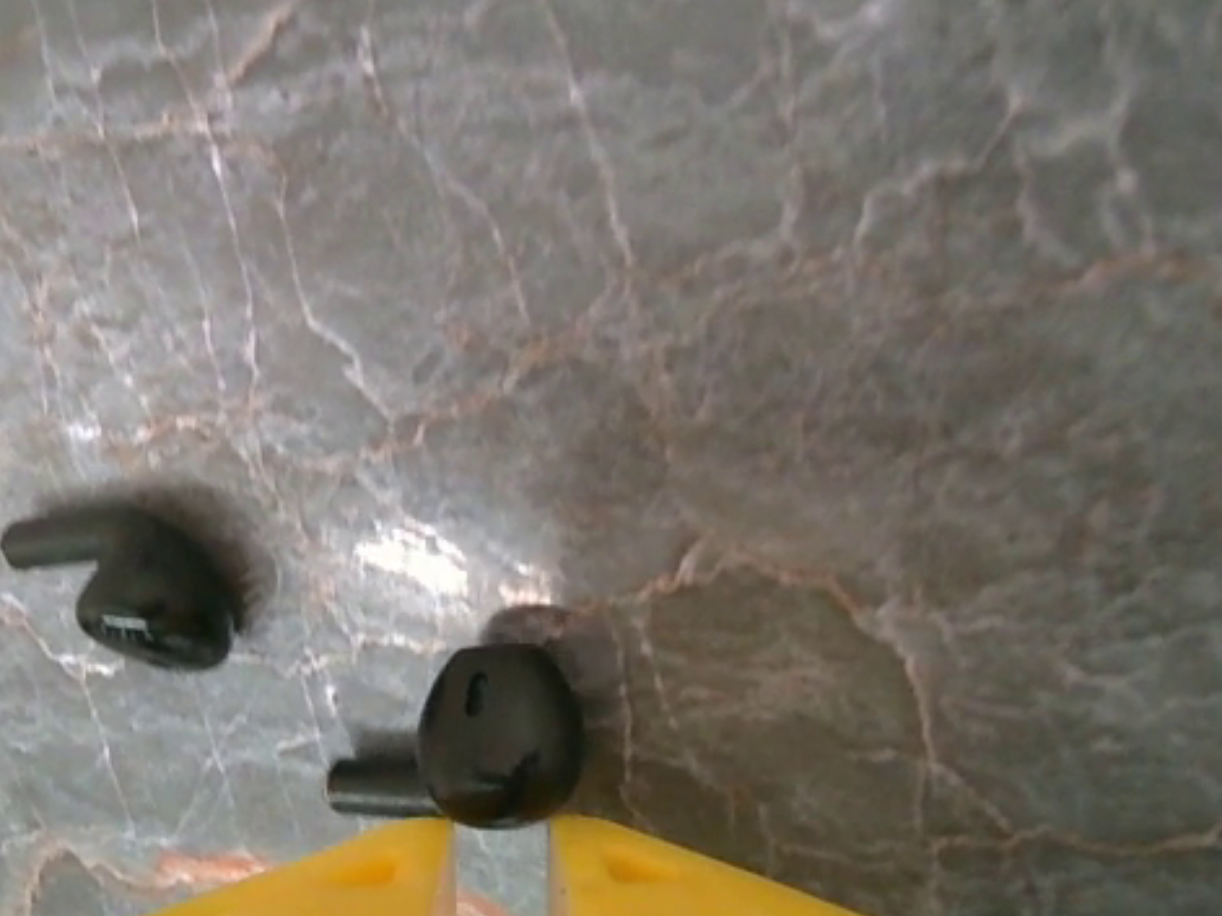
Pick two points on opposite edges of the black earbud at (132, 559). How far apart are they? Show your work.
Actual size ≈ 1.4 cm
Edges: (94, 636), (153, 518)
Apparent size = sqrt((153 - 94)^2 + (636 - 518)^2) = 132 px
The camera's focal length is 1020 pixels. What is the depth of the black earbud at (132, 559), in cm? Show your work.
Depth = focal length * actual size / apparent size = 1020 * 1.4 / 132 = 10.8 cm
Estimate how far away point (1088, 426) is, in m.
0.07
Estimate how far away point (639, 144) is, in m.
0.08
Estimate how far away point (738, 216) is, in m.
0.07
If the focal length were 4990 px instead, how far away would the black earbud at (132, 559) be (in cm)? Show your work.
Depth = focal length * actual size / apparent size = 4990 * 1.4 / 132 = 52.9 cm
